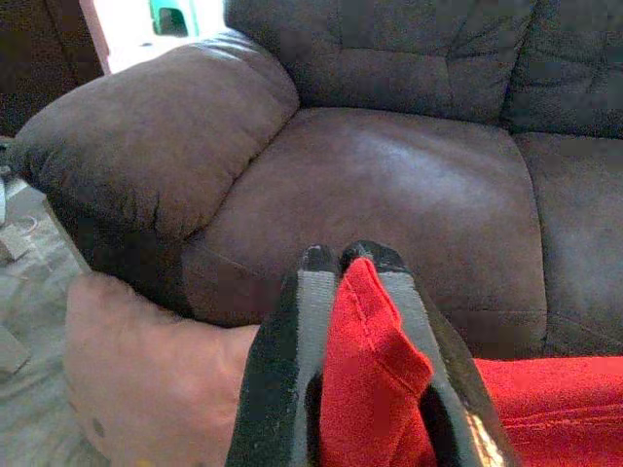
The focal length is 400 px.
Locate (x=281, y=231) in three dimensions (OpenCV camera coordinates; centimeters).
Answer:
(-4.4, -0.1, 53.9)

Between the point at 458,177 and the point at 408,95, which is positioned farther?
the point at 408,95

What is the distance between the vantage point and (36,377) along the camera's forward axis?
0.82 meters

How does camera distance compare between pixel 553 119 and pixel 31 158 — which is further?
pixel 553 119

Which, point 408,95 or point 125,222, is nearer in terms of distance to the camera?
point 125,222

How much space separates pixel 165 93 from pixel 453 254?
0.47m

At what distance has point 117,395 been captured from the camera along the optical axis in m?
0.57

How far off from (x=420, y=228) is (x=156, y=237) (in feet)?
1.17

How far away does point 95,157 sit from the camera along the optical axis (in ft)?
1.55

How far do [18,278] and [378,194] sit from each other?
967 mm

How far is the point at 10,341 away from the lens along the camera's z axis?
813 millimetres

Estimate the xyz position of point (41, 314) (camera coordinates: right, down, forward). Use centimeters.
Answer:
(-64.5, 19.6, 92.2)

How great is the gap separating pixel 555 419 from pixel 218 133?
57.7cm

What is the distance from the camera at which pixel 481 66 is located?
77.0cm

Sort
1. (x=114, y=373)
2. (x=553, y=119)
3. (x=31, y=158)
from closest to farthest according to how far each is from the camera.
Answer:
(x=31, y=158) < (x=114, y=373) < (x=553, y=119)

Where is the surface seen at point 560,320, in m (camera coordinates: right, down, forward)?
(0.301, 0.108, 0.476)

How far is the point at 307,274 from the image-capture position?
0.240 ft

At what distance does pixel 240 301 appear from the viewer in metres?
0.56

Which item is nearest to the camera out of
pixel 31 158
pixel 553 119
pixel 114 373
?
pixel 31 158

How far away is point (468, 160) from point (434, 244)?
0.21m

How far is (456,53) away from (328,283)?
832mm

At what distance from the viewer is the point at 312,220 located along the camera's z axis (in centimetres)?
54.5

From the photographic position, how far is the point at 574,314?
1.554 feet
